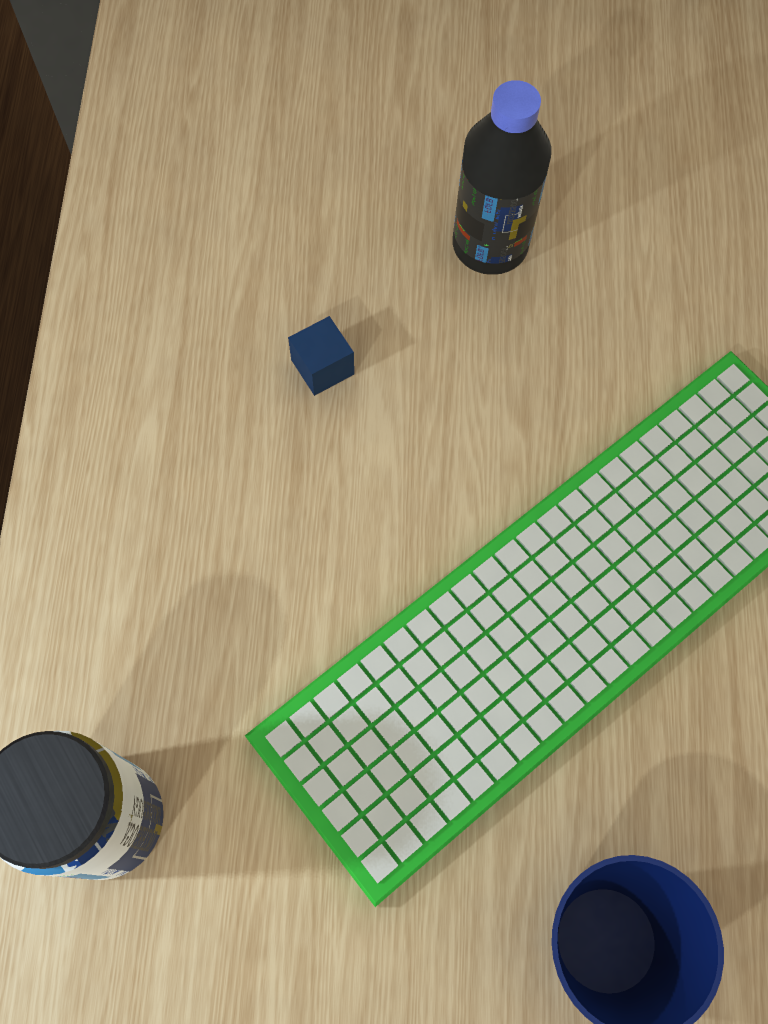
The spot at pixel (488,765) and the keyboard at (530,635): distance?
Approximately 3.5 inches.
The cup at (637,944) and the spot at pixel (36,737): which one is nearer to the camera?
The spot at pixel (36,737).
What's the range from the camera to the cube at (321,355)?
Approximately 29.0 inches.
Can you tell me whether the keyboard at (530,635) or the jar at (75,808) is closer to the camera?
The jar.
Please tell me the depth of the spot at pixel (57,3) as seen from the camera.
Approximately 73.4 inches.
What's the distance from my viewpoint to the spot at pixel (525,125)?
Approximately 26.3 inches.
